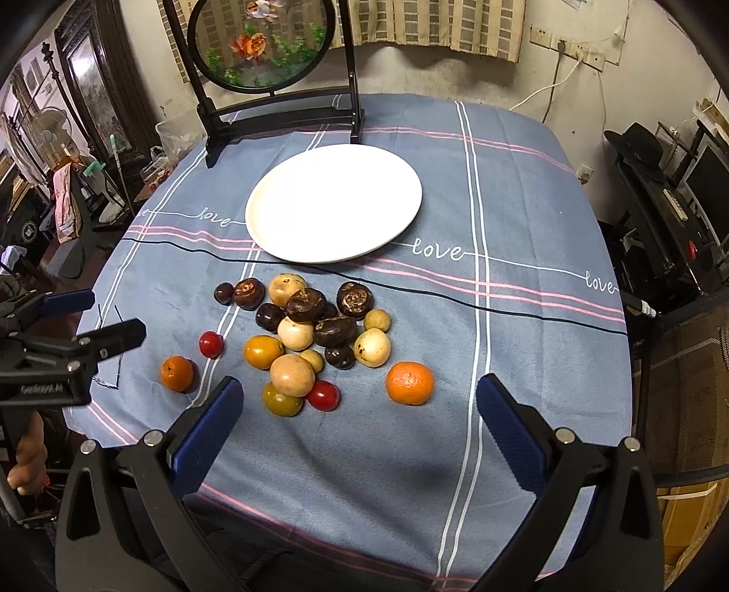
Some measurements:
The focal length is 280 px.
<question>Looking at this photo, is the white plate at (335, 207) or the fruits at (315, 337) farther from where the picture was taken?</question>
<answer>white plate</answer>
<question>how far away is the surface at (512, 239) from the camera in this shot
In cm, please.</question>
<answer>33.9</answer>
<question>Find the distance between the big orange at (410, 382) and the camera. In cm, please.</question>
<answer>24.1</answer>
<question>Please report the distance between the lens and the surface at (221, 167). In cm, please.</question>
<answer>50.4</answer>
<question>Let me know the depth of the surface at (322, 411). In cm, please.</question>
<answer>27.0</answer>
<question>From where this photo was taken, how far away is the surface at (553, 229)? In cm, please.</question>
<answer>33.7</answer>
